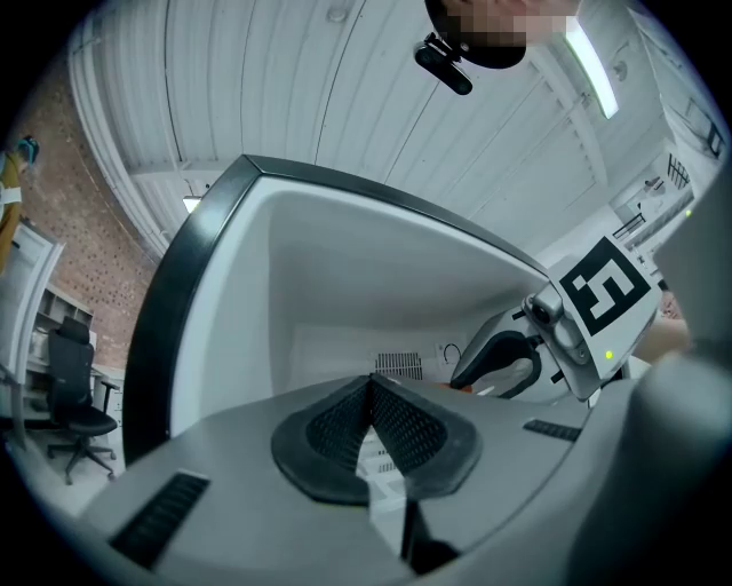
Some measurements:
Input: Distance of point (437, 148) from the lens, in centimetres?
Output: Around 128cm.
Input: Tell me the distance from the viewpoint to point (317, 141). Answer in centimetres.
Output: Around 121cm.
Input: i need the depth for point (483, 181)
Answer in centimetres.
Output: Around 154cm.
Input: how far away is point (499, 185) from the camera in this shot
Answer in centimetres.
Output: Around 155cm.
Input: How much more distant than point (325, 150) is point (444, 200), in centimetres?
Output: Around 53cm.
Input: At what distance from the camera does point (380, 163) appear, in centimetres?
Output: Around 143cm.
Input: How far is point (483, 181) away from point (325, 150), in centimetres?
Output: Around 171cm.
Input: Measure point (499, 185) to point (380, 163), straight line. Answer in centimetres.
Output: Around 144cm.
